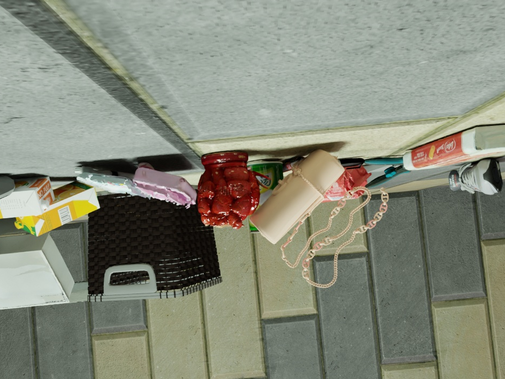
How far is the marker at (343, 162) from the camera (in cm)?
92.6
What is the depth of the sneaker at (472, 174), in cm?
128.3
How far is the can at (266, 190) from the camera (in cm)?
84.7
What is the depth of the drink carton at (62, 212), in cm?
81.2
